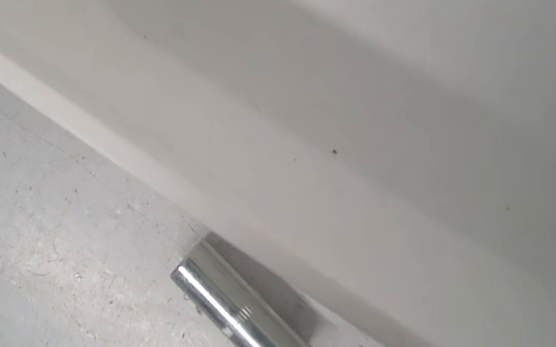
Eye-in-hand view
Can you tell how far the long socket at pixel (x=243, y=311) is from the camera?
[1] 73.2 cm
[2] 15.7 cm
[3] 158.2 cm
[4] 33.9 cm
[2] 15.7 cm
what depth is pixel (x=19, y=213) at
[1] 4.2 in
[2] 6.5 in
[2] 6.5 in
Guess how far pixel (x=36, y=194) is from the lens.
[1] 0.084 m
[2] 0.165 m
[2] 0.165 m
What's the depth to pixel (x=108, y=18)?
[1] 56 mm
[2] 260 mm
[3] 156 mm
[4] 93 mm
[3] 156 mm
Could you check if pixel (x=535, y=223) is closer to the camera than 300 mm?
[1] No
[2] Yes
[2] Yes
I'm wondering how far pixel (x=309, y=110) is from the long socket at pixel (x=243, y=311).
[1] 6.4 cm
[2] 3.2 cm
[1] 6.4 cm
